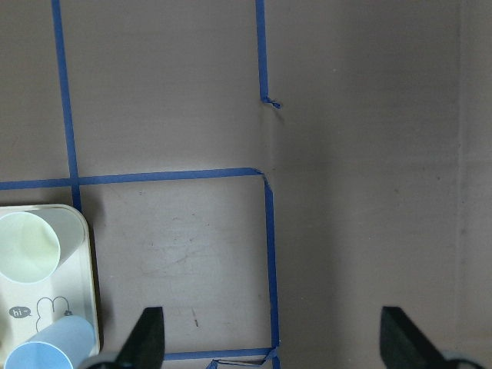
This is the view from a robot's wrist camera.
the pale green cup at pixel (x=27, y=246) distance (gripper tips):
15in
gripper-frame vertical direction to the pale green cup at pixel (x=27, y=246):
down
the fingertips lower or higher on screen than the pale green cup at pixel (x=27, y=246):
lower
